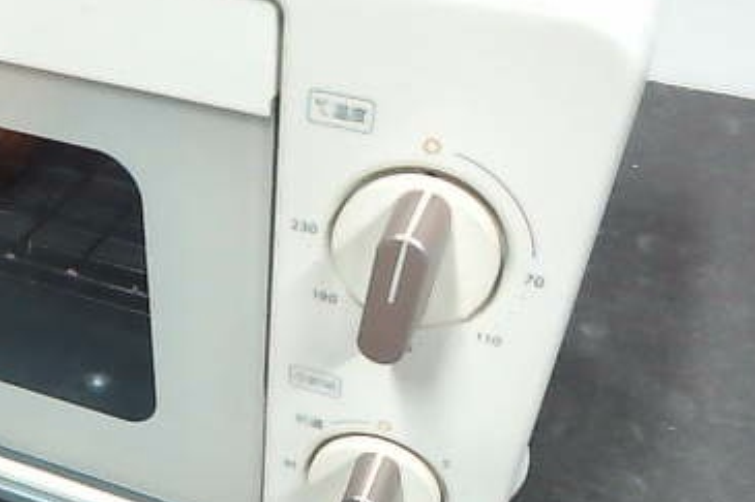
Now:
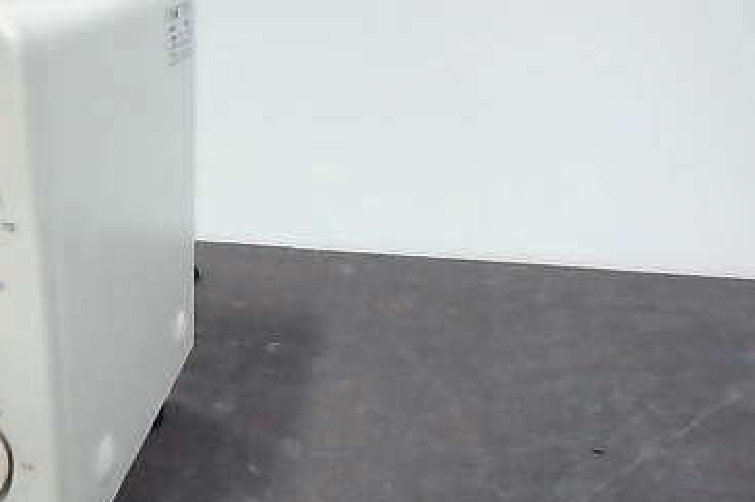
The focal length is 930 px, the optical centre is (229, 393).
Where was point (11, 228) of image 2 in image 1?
[537, 282]
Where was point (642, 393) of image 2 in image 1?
out of view
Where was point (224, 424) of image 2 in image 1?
[594, 358]
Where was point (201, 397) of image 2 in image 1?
hidden
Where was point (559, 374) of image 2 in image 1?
out of view
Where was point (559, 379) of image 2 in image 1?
out of view
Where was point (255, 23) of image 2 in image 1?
out of view
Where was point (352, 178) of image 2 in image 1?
out of view
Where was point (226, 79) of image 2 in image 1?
out of view
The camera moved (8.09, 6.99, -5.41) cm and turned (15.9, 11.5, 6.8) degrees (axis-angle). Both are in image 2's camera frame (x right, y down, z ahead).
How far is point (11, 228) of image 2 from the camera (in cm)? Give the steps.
In image 1: (537, 282)
Lens distortion: small
Corrected for the turn = (537, 282) rotated by (-15.9, -11.5, -6.8) degrees = (340, 518)
Parallax in x = 340 - 11 = 329 px
Pixels from centre = 340 - 229 = 111 px
Depth = (focal length · move right - pixels from centre · move ahead) / parallax = (930 · 8.09 - 111 · (-5.41)) / 329 = (7523.7 - (-600.51)) / 329 = 8124.21 / 329 = 24.7 cm
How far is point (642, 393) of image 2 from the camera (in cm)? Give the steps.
In image 1: out of view, so can't triangulate
Depth ≈ 51.7 cm
